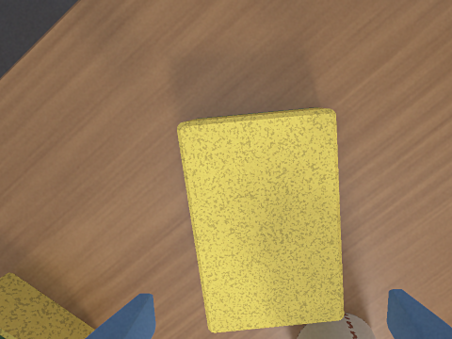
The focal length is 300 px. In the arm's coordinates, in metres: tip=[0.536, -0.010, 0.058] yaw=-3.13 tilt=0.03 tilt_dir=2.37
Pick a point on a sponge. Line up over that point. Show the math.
Sponge: at (266, 217)
Where the gripper would land: (267, 242)
Gap right in the image ≈ -0.001 m
Gap up in the image ≈ 0.013 m
Image right, in the arm's axes = (cos(yaw), sin(yaw)) = (cos(-3.13), sin(-3.13)) = (-1.000, -0.012)
Image up, in the arm's axes = (-sin(yaw), cos(yaw)) = (0.012, -1.000)
Move = gap right × image right + gap up × image up = -0.001 × (-1.000, -0.012) + 0.013 × (0.012, -1.000) = (0.001, -0.013) m
Target = tip + move = (0.536, -0.010) + (0.001, -0.013) = (0.537, -0.023) m
Length of the move = √(0.001² + (-0.013)²) = 0.013 m
Lined up to begin with (within 0.02 m)? 0.013 < 0.02, so yes
